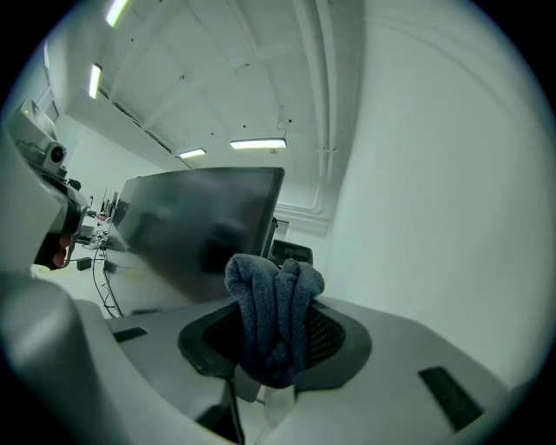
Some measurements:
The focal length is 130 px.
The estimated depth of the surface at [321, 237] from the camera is 3.04 m.
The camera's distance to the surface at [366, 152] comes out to 0.85 m.
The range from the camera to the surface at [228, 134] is 2.80 m.
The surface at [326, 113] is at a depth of 1.38 m.
